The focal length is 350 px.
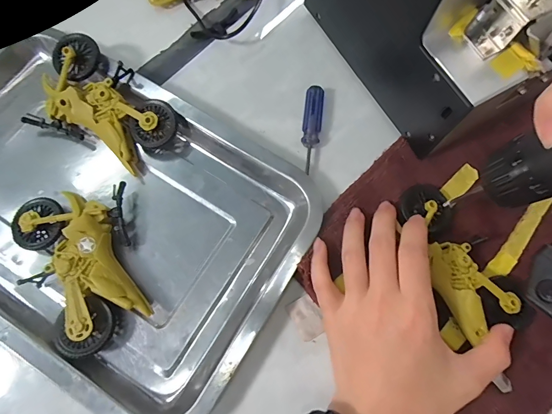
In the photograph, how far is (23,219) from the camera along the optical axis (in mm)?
247

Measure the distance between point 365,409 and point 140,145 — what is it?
24.0 centimetres

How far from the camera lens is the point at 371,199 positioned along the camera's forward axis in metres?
0.27

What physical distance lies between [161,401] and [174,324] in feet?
0.15

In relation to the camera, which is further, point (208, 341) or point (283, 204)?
point (283, 204)

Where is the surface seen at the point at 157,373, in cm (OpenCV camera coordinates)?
(-8.0, 11.3, 23.9)

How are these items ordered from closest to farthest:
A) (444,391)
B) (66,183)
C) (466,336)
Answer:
(444,391) → (466,336) → (66,183)

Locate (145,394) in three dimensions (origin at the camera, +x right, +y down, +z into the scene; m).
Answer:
(-0.085, 0.122, 0.230)

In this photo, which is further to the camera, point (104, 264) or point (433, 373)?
point (104, 264)

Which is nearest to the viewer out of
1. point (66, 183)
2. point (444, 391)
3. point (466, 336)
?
point (444, 391)

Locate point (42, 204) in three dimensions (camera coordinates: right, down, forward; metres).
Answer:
(-0.170, -0.002, 0.257)

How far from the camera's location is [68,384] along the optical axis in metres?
0.22

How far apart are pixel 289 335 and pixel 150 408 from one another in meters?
0.10

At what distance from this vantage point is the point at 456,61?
0.737ft

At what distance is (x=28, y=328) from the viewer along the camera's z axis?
23.6 centimetres

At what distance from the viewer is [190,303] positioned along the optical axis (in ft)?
0.83

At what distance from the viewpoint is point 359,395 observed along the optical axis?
8.30 inches

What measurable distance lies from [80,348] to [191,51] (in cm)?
25.5

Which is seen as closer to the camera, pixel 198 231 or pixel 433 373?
pixel 433 373

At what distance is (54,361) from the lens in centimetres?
22.5

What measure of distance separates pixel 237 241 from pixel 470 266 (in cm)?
16.8

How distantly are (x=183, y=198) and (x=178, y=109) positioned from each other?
71 millimetres

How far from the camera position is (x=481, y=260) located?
26.2 centimetres
